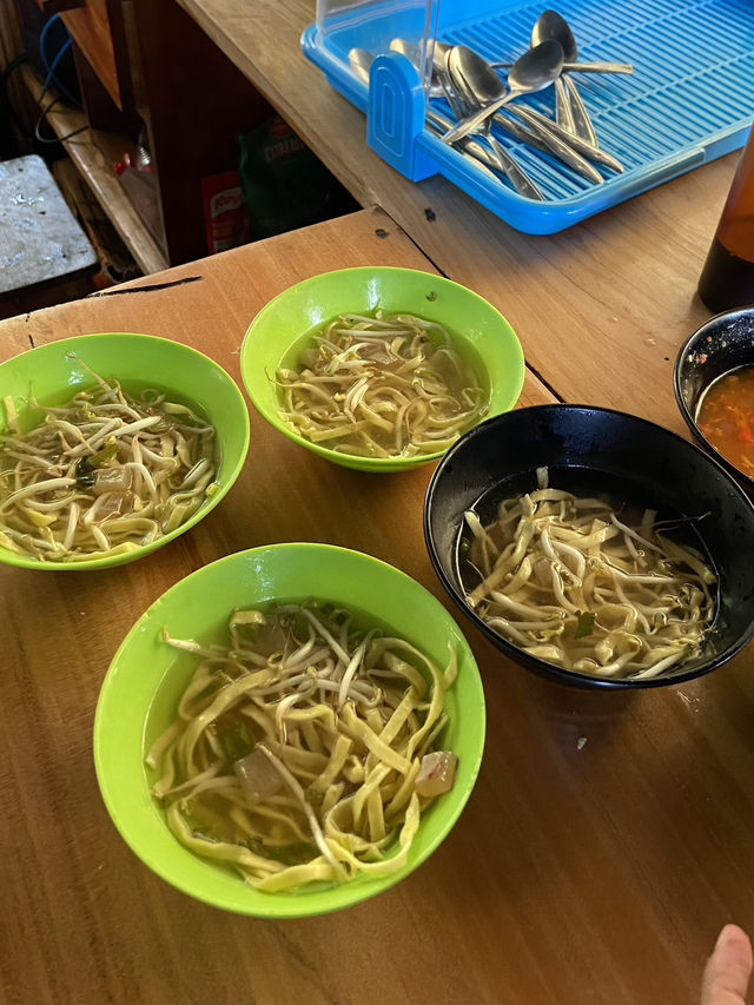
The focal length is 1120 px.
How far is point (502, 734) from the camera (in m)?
0.490
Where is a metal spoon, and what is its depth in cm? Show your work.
Location: (531, 118)
Edge pixels: (456, 58), (602, 180)
Size in the image = √((602 − 456)² + (180 − 58)²) = 190 px
Physical size ≈ 13.6 cm
Depth = focal length × physical size / size in the image = 1120 × 13.6 / 190 = 80.2 cm
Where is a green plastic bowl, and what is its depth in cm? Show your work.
Location: (169, 675)
Edge pixels: (105, 802), (437, 601)
Size in the image = √((437 − 105)² + (802 − 601)²) = 388 px
Physical size ≈ 15.9 cm
Depth = focal length × physical size / size in the image = 1120 × 15.9 / 388 = 45.9 cm
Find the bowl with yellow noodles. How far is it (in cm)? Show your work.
Location: (289, 731)
Edge pixels: (108, 808), (469, 653)
Size in the image = √((469 − 108)² + (808 − 653)²) = 393 px
Physical size ≈ 16.0 cm
Depth = focal length × physical size / size in the image = 1120 × 16.0 / 393 = 45.6 cm
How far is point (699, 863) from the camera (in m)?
0.460
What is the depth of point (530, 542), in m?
0.529
